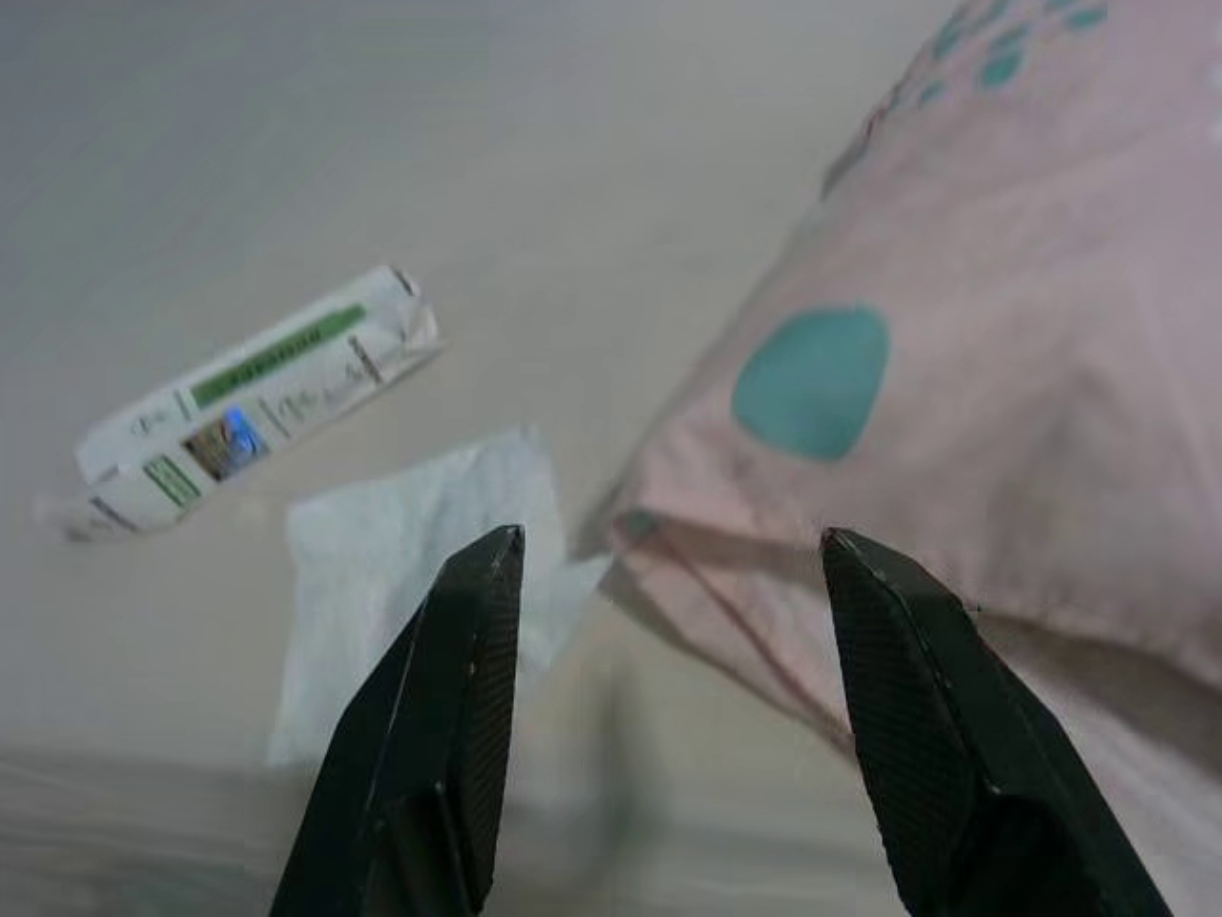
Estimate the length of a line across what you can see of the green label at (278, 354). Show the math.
Physical span ≈ 7.5 cm
Endpoints: (196, 399), (364, 309)
Span in the image = √((364 - 196)² + (399 - 309)²) = 191 px
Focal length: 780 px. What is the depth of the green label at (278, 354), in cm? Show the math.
Distance = focal length · physical span / span in the image = 780 · 7.5 / 191 = 30.6 cm
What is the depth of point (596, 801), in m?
0.23
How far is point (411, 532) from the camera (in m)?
0.28
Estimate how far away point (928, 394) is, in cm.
18.8
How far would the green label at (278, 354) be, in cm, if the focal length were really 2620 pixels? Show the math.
Distance = focal length · physical span / span in the image = 2620 · 7.5 / 191 = 102.9 cm
